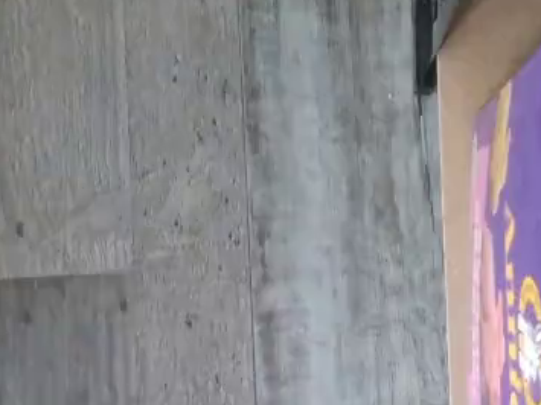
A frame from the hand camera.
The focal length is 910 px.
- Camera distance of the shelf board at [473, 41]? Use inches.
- Somewhere near 14.6 in.
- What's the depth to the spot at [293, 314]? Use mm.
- That's 448 mm.
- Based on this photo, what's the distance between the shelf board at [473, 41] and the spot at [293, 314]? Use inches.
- Approximately 6.3 in.
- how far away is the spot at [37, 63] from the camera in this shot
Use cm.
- 46.3 cm, roughly.
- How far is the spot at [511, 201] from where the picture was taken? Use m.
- Approximately 0.229 m.
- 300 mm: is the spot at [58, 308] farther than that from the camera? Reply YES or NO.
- YES
